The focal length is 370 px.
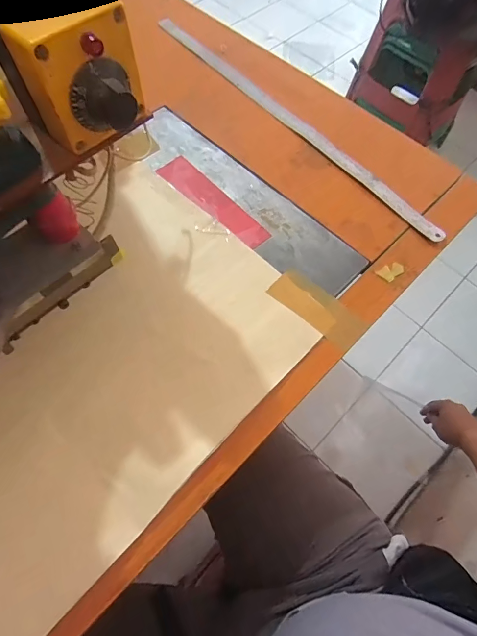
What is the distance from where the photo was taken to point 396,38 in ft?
4.369

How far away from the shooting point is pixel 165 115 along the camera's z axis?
1.840 ft

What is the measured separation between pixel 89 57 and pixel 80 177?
0.132 metres

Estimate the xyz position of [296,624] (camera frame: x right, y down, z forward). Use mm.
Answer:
(62, 326, 390)

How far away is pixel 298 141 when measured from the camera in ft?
1.762

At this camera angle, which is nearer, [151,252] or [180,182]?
[151,252]

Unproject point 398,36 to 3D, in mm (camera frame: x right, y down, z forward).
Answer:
(574, -1009, 1316)

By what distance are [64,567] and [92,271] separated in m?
0.258

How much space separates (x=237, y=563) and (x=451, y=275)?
1395 mm

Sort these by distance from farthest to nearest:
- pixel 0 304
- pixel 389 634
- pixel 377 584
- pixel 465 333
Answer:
pixel 465 333
pixel 377 584
pixel 389 634
pixel 0 304

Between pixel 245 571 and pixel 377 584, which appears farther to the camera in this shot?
pixel 245 571

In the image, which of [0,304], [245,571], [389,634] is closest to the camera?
[0,304]

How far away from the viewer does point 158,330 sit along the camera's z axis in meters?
0.406

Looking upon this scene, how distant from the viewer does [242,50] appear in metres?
0.634

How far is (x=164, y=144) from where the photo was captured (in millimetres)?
537

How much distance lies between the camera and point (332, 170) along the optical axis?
519mm

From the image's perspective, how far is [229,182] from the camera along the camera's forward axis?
0.508m

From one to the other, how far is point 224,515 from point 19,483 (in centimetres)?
28.7

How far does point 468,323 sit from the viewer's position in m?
1.500

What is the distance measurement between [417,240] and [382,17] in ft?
4.527

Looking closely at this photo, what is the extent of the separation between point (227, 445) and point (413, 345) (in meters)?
1.175

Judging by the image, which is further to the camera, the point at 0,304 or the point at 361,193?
the point at 361,193

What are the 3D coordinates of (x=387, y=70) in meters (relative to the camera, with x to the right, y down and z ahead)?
(0.734, -1.217, 1.805)
